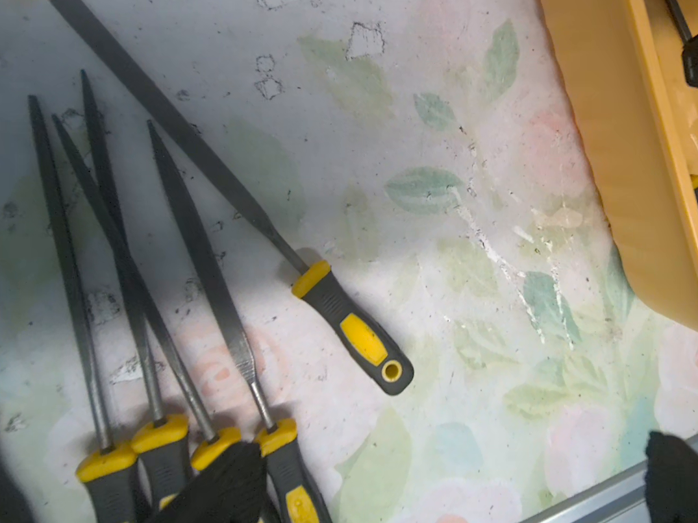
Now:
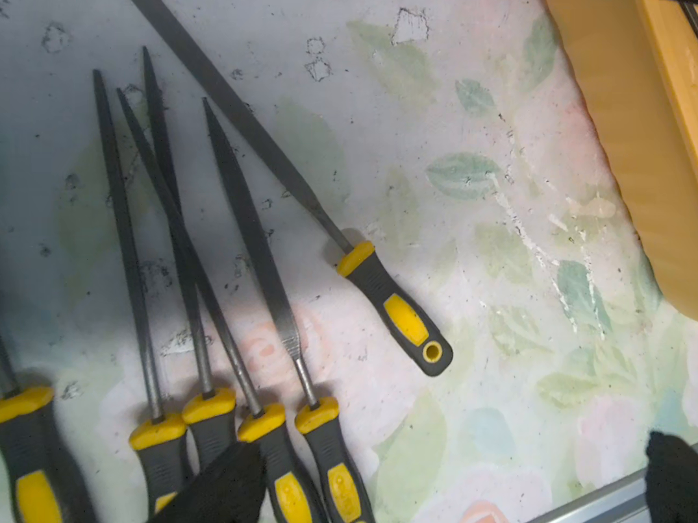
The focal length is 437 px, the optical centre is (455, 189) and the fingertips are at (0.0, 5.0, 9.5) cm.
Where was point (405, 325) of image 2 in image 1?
[363, 345]
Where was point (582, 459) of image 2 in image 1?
[552, 469]
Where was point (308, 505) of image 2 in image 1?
out of view
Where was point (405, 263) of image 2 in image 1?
[364, 280]
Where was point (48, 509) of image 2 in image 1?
out of view
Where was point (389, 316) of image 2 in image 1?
[346, 337]
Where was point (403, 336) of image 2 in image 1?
[361, 356]
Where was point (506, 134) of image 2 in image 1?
[468, 147]
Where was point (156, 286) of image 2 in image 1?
[102, 313]
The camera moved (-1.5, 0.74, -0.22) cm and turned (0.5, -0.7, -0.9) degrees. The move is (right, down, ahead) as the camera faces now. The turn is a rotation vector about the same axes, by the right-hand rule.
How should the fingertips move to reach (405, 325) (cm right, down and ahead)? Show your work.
In image 1: (363, 345)
Lens distortion: small
Without the rotation = (363, 345) rotated by (-0.5, 0.7, 0.9) degrees = (366, 347)
Disparity in x = 366 − 405 = -39 px
Pixels from centre = 366 − 455 = -89 px
Depth = (focal length × move right − pixels from centre × move ahead) ÷ disparity = (437 × (-1.5) − (-89) × (-0.22)) ÷ (-39) = (-655.5 − 19.58) ÷ (-39) = -675.08 ÷ (-39) = 17.3 cm
Right of the camera ≈ -2.0 cm
Down from the camera ≈ 5.0 cm
Offset = (right, down, depth) − fingertips = (-2.0, 5.0, 17.3) − (0.0, 5.0, 9.5) = (-2.0, 0.0, 7.8) cm
Is that point where the fingertips would close? no
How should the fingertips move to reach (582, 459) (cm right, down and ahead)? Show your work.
In image 1: (552, 469)
Lens distortion: small
Without the rotation = (552, 469) rotated by (-0.5, 0.7, 0.9) degrees = (554, 477)
Disparity in x = 554 − 582 = -28 px
Pixels from centre = 554 − 455 = 99 px
Depth = (focal length × move right − pixels from centre × move ahead) ÷ disparity = (437 × (-1.5) − 99 × (-0.22)) ÷ (-28) = (-655.5 − (-21.78)) ÷ (-28) = -633.72 ÷ (-28) = 22.6 cm
Right of the camera ≈ 6.6 cm
Down from the camera ≈ 13.0 cm
Offset = (right, down, depth) − fingertips = (6.6, 13.0, 22.6) − (0.0, 5.0, 9.5) = (6.6, 8.0, 13.1) cm
Is that point where the fingertips would close? no
